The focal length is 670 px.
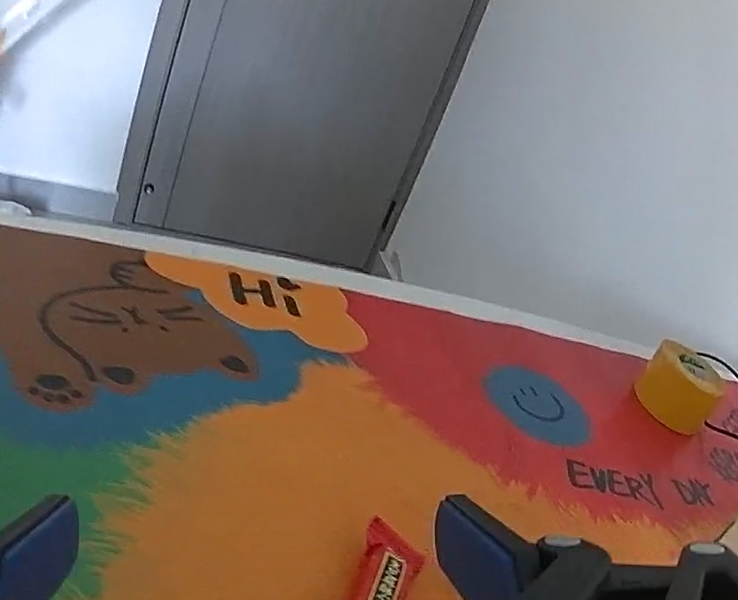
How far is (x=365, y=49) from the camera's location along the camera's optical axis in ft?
5.902

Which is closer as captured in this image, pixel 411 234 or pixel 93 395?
pixel 93 395

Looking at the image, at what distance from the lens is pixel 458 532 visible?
0.129 metres

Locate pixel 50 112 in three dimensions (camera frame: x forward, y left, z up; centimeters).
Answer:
(163.6, 84.8, 52.8)

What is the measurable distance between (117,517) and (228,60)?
64.94 inches

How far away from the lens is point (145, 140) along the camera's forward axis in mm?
1764

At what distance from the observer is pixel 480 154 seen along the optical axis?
67.63 inches

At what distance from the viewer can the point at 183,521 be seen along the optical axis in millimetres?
281

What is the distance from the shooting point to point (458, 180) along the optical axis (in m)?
1.811

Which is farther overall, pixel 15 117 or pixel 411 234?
pixel 411 234

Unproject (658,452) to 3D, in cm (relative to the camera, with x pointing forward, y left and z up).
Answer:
(50.5, -24.1, -11.8)

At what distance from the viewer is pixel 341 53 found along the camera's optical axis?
5.864 ft

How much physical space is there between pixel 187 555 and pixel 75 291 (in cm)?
19.9

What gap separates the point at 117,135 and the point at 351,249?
81.3cm

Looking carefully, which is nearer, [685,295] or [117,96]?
[685,295]

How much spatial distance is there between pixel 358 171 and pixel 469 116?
0.390m

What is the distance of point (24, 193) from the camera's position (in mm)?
1727

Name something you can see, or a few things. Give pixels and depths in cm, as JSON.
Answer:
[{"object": "red snack bar", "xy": [378, 591], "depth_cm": 26.7}, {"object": "colourful table mat", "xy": [250, 462], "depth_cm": 32.9}, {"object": "yellow tape roll", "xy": [676, 387], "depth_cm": 54.0}]
